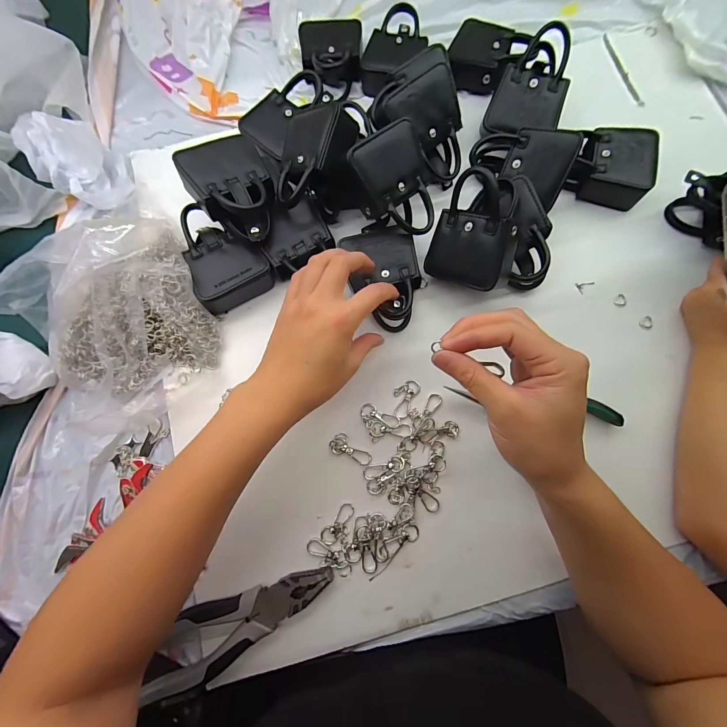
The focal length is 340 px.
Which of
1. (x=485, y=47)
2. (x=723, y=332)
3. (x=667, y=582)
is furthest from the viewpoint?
(x=485, y=47)

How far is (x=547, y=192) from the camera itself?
1.119 ft

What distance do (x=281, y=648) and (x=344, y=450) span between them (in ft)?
0.564

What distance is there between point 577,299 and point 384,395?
226 mm

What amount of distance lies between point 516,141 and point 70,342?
0.479m

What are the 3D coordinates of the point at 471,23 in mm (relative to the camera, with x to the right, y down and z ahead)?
(128, -401, 404)

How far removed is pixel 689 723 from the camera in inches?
8.02

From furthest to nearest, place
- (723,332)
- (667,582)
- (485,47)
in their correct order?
(485,47) → (723,332) → (667,582)

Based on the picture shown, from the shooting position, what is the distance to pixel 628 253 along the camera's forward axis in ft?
1.195

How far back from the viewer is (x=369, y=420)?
33.4cm

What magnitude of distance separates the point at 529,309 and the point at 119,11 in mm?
642

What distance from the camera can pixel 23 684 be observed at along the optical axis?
184 mm

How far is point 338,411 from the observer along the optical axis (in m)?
0.336

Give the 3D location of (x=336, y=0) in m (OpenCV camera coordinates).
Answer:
(-0.036, -0.485, 0.458)

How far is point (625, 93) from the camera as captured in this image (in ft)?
1.357

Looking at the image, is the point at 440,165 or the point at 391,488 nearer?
the point at 391,488

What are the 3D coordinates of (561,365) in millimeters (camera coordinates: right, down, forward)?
(115, 1, 200)

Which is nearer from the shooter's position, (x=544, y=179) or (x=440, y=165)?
(x=544, y=179)

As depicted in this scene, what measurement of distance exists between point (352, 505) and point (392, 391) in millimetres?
114

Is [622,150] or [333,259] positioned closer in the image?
[333,259]

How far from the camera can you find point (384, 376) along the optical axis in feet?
1.143

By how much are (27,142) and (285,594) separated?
1.716ft

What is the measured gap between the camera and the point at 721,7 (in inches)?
16.36
